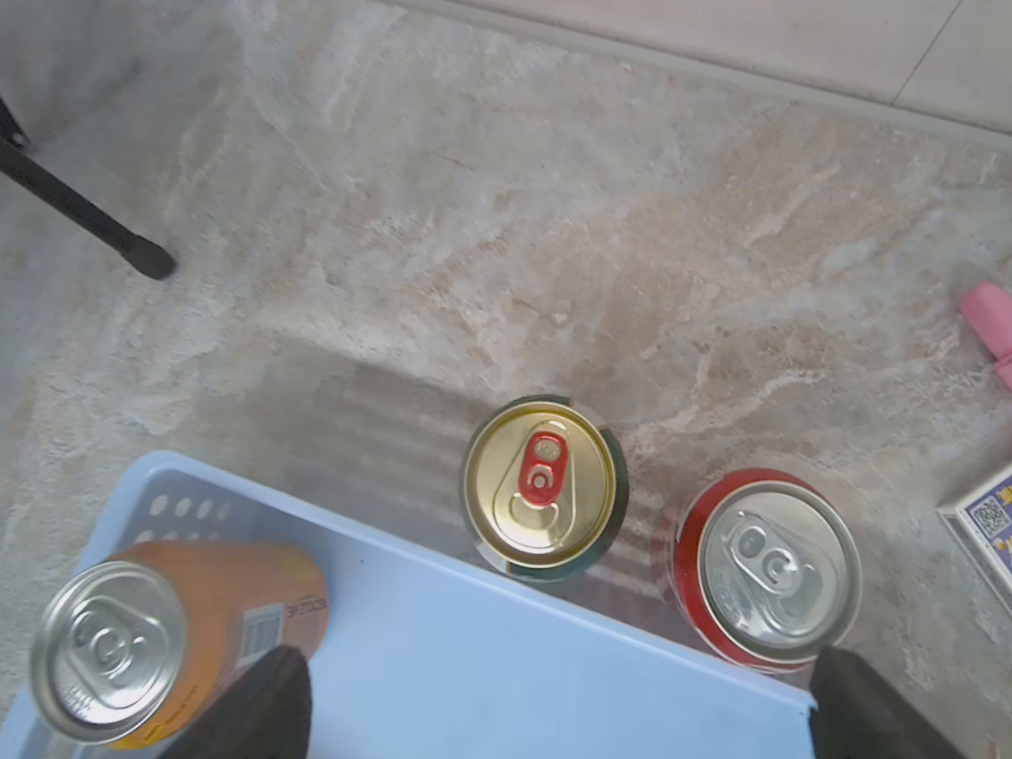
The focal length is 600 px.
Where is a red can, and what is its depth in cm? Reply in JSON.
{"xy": [754, 555], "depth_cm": 20.8}
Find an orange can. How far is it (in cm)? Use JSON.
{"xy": [157, 626], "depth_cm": 21.3}
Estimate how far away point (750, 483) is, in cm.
21.7
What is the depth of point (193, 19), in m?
0.444
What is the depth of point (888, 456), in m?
0.319
